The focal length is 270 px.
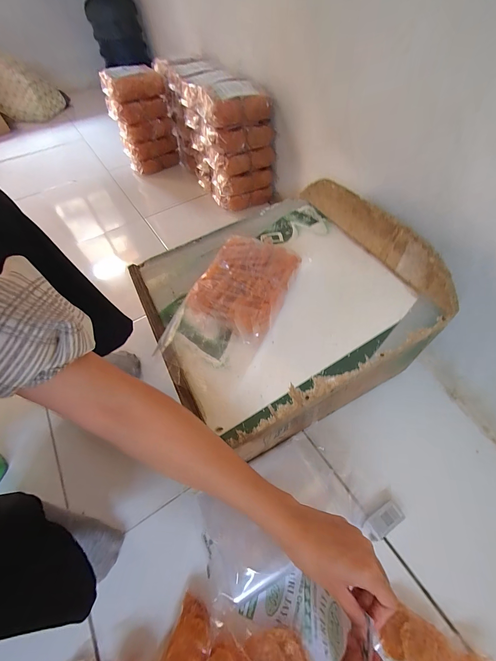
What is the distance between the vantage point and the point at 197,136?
86.7 cm

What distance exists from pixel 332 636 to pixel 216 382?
0.989 feet

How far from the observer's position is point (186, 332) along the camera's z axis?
0.443m

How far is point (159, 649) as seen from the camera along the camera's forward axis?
0.343 metres

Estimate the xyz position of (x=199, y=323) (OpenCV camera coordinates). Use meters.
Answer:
(-0.079, -0.011, 0.441)

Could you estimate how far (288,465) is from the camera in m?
0.452

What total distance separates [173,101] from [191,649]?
1375mm

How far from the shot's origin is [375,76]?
1.608 ft

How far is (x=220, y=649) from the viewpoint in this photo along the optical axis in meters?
0.338

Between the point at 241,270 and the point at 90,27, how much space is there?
204.1 cm

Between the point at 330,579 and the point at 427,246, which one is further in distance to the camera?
the point at 427,246

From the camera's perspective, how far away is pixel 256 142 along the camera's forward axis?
0.775m

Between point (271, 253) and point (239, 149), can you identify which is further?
point (239, 149)

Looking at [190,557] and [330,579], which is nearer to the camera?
[330,579]

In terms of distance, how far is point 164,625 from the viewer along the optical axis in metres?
0.360

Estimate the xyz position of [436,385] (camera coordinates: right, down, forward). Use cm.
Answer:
(37.8, 11.0, 54.8)

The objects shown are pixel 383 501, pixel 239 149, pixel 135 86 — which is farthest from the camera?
pixel 135 86

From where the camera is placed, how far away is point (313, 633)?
32.0 cm

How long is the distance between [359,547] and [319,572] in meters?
0.045

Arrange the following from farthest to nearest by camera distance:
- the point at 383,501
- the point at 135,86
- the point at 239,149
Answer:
the point at 135,86 → the point at 239,149 → the point at 383,501

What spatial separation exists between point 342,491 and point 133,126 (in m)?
1.227

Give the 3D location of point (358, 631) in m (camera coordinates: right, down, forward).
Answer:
(0.105, 0.286, 0.259)

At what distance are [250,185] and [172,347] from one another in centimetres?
66.2
